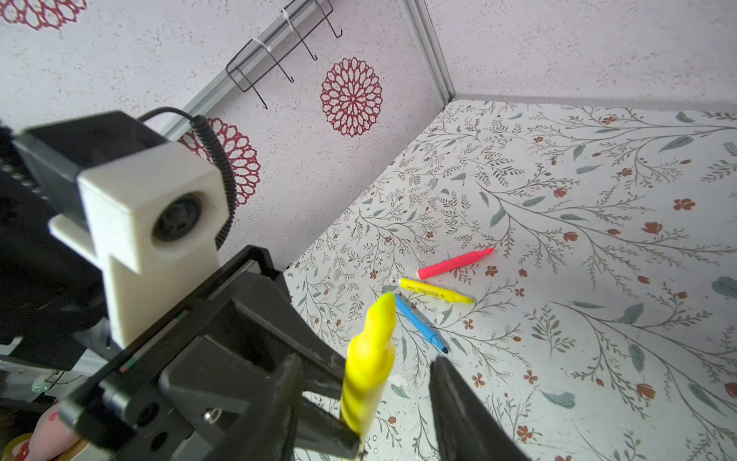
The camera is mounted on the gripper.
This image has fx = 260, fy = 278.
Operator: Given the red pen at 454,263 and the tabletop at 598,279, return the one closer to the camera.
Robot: The tabletop
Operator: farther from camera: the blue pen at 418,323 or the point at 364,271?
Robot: The point at 364,271
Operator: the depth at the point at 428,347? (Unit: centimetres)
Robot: About 35.6 centimeters
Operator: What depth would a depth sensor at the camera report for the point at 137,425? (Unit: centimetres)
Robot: About 9.8 centimeters
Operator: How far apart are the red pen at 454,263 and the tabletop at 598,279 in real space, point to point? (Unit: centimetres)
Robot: About 16.6 centimeters
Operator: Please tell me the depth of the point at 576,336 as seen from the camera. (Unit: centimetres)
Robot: About 27.6 centimeters
